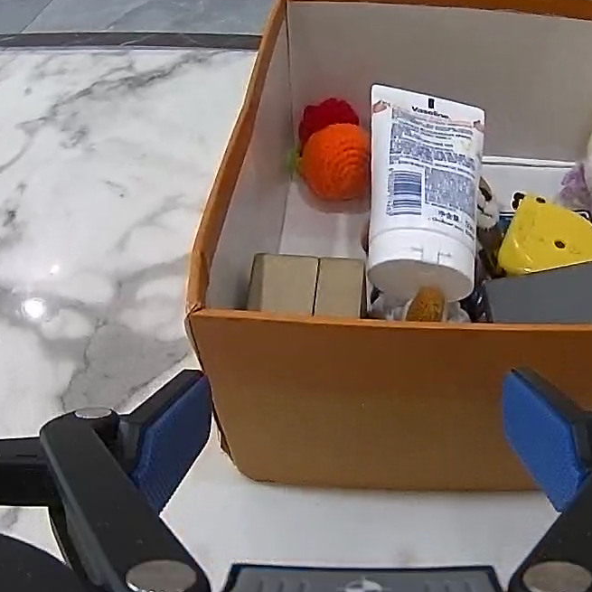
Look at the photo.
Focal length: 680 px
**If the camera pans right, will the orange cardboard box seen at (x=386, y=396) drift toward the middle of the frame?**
Yes.

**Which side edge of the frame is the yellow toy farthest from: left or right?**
Left.

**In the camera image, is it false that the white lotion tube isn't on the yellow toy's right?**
No.

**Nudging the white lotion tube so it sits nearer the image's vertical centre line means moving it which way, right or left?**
Left.

